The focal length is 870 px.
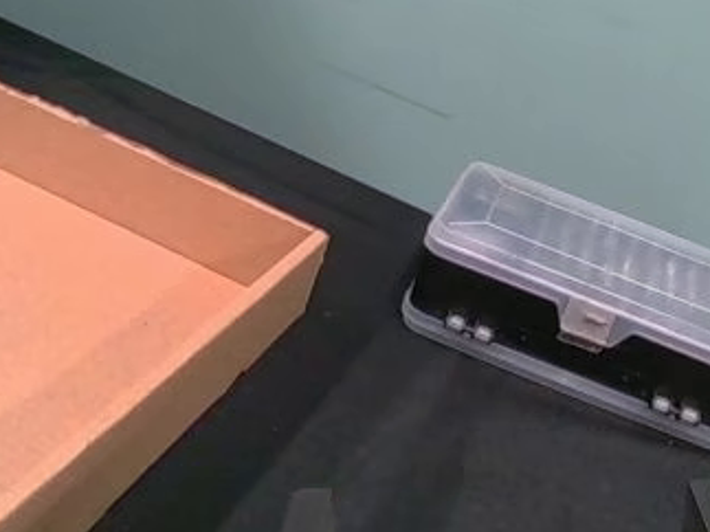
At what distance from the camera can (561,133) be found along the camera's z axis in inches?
27.31

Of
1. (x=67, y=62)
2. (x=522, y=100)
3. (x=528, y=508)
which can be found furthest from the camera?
(x=522, y=100)

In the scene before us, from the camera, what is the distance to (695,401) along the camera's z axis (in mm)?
351

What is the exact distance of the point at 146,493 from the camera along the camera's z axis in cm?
27.3

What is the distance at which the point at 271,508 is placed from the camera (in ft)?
0.921

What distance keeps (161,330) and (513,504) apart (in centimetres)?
14.5

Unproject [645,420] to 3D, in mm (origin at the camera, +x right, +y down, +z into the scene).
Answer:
(124, 66, 362)

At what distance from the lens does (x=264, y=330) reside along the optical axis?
1.082 feet

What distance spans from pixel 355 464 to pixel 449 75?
0.476 meters

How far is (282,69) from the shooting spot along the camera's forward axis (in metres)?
0.784

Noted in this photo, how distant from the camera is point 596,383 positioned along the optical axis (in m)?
0.362

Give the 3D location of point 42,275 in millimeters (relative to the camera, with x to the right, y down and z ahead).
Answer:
(-118, 3, 345)

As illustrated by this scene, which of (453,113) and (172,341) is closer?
(172,341)

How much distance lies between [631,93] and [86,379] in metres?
0.496

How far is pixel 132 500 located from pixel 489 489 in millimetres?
122

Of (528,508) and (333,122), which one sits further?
(333,122)

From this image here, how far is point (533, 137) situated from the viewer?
2.314 ft

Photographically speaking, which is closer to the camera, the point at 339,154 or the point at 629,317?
the point at 629,317

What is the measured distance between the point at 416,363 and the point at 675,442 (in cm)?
11.6

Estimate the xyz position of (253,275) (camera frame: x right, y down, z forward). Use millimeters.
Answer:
(-42, 4, 372)

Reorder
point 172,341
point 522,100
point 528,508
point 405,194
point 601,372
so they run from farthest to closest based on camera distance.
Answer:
point 405,194 → point 522,100 → point 601,372 → point 172,341 → point 528,508

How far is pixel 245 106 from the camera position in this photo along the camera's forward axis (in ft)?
2.682

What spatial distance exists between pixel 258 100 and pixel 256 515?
0.582m
